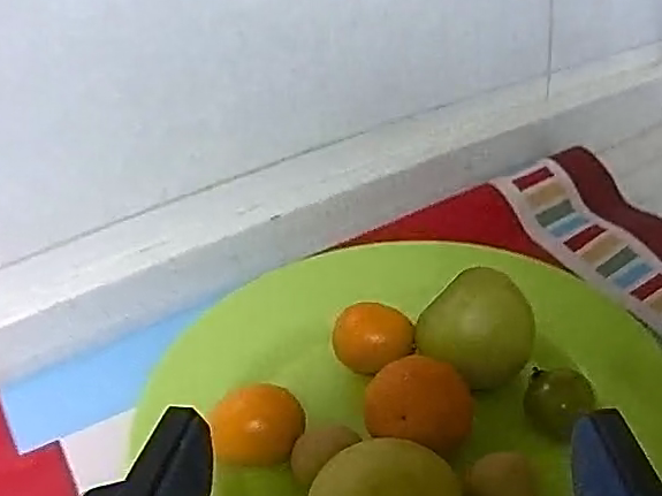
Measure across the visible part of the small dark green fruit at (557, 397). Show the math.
Real size ≈ 2.8 cm
Endpoints: (532, 425), (580, 373)
Size in pixels = √((580 - 532)² + (425 - 373)²) = 71 px
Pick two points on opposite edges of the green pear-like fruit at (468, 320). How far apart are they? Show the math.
Real size ≈ 4.7 cm
Endpoints: (440, 292), (520, 372)
Size in pixels = √((520 - 440)² + (372 - 292)²) = 113 px
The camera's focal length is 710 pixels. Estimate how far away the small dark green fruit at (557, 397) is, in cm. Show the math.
Distance from the camera = focal length · real size / size in pixels = 710 · 2.8 / 71 = 28.0 cm
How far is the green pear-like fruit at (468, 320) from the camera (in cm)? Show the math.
Distance from the camera = focal length · real size / size in pixels = 710 · 4.7 / 113 = 29.5 cm
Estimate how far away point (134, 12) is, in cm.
27.4
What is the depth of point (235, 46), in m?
0.309
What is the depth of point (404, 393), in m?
0.252
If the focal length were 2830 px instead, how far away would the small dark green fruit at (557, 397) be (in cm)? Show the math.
Distance from the camera = focal length · real size / size in pixels = 2830 · 2.8 / 71 = 111.6 cm
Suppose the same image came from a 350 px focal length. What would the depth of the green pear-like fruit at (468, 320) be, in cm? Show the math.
Distance from the camera = focal length · real size / size in pixels = 350 · 4.7 / 113 = 14.6 cm
